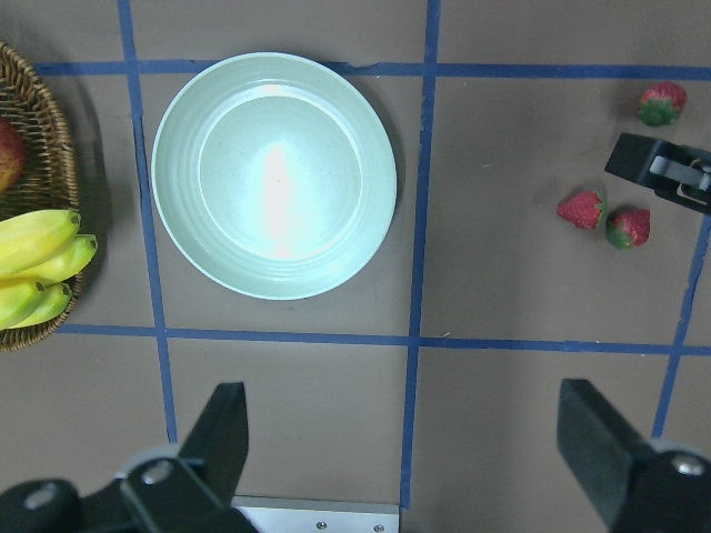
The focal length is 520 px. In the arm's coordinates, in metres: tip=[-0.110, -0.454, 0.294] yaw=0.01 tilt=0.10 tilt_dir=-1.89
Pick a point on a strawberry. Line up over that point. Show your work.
Strawberry: at (662, 100)
Spot straight below the gripper: (397, 206)
Error right in the picture ≈ 0.194 m
Error up in the picture ≈ 0.083 m
Picture right, in the arm's axes = (cos(yaw), sin(yaw)) = (cos(0.01), sin(0.01)) = (1.000, 0.010)
Picture up, in the arm's axes = (-sin(yaw), cos(yaw)) = (-0.010, 1.000)
Move = error right × picture right + error up × picture up = 0.194 × (1.000, 0.010) + 0.083 × (-0.010, 1.000) = (0.193, 0.085) m
New position = tip + move = (-0.110, -0.454) + (0.193, 0.085) = (0.083, -0.369) m
Distance to move = √(0.193² + 0.085²) = 0.211 m
Lined up already (within 0.02 m)? 0.211 ≥ 0.02, so no
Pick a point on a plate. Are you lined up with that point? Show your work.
Plate: at (272, 166)
Spot straight below the gripper: (397, 206)
Error right in the picture ≈ -0.103 m
Error up in the picture ≈ 0.035 m
Picture right, in the arm's axes = (cos(yaw), sin(yaw)) = (cos(0.01), sin(0.01)) = (1.000, 0.010)
Picture up, in the arm's axes = (-sin(yaw), cos(yaw)) = (-0.010, 1.000)
Move = error right × picture right + error up × picture up = -0.103 × (1.000, 0.010) + 0.035 × (-0.010, 1.000) = (-0.103, 0.034) m
New position = tip + move = (-0.110, -0.454) + (-0.103, 0.034) = (-0.213, -0.420) m
Distance to move = √((-0.103)² + 0.034²) = 0.108 m
Lined up (within 0.02 m)? 0.108 ≥ 0.02, so no
